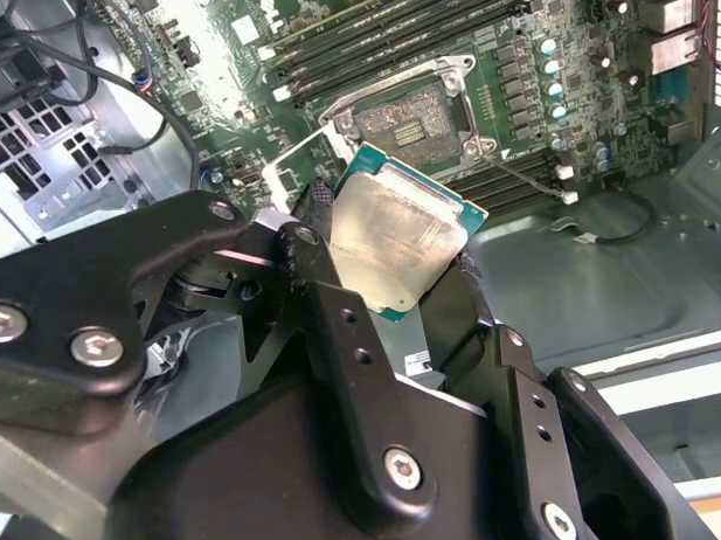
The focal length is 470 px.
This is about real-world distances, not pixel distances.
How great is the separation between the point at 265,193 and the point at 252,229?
22.6 centimetres

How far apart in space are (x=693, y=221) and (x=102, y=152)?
375 millimetres

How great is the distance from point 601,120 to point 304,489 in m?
0.31

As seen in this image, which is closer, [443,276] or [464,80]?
[443,276]

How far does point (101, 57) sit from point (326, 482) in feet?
1.06

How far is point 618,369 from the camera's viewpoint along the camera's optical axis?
0.22 metres

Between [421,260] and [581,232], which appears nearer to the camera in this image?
[421,260]

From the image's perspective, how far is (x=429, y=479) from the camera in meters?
0.06

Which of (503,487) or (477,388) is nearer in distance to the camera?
(503,487)

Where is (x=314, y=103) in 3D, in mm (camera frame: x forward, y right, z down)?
(293, -29, -106)

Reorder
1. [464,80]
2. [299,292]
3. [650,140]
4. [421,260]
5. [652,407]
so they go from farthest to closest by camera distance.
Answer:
[650,140], [464,80], [652,407], [421,260], [299,292]

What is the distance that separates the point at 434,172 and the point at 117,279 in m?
0.27

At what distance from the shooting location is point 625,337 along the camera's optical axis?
9.18 inches

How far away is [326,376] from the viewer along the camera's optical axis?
0.241 feet

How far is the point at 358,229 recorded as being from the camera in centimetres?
14.2

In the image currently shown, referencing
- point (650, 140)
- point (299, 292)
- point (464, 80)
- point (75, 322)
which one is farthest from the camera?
point (650, 140)

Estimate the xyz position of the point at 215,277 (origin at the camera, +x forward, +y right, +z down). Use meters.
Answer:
(0.102, -0.032, 0.002)

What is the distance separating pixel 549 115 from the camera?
0.957ft

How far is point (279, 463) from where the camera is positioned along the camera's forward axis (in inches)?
2.43

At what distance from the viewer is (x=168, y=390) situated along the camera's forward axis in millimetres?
342

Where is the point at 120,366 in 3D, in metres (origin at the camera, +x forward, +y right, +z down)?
(0.060, -0.031, 0.013)

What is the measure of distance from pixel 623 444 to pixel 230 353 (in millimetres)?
299

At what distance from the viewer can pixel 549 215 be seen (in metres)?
0.33
